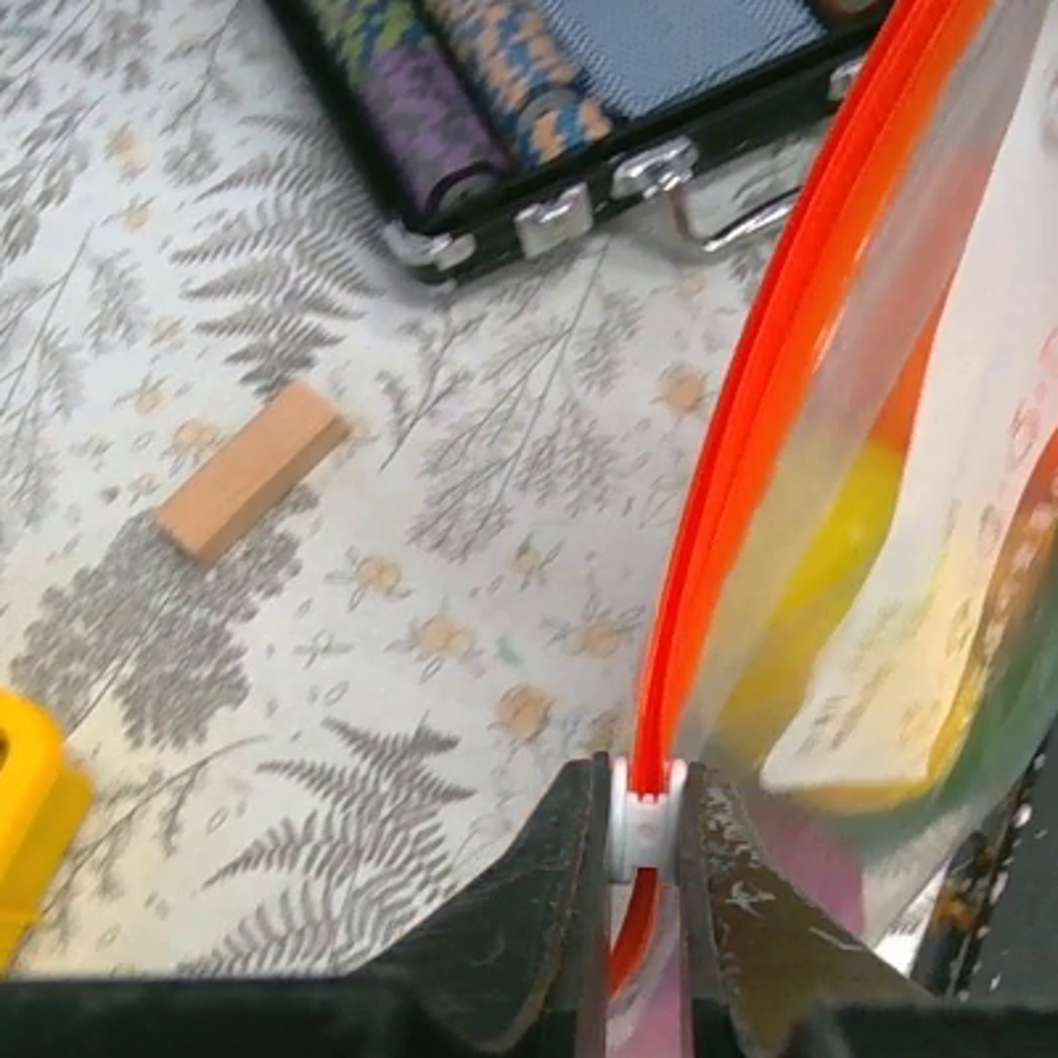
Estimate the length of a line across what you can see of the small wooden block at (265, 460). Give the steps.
Physical size ~ 7.5 cm
Edges: (178, 543), (326, 403)
Size in pixels = sqrt((326 - 178)**2 + (543 - 403)**2) = 204 px
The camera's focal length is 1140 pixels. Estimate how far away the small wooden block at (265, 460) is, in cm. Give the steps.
Distance = focal length * physical size / size in pixels = 1140 * 7.5 / 204 = 41.9 cm
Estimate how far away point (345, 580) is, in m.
0.421
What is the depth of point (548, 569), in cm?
41.9
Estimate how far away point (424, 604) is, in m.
0.417
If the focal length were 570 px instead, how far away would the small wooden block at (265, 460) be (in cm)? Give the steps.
Distance = focal length * physical size / size in pixels = 570 * 7.5 / 204 = 21.0 cm
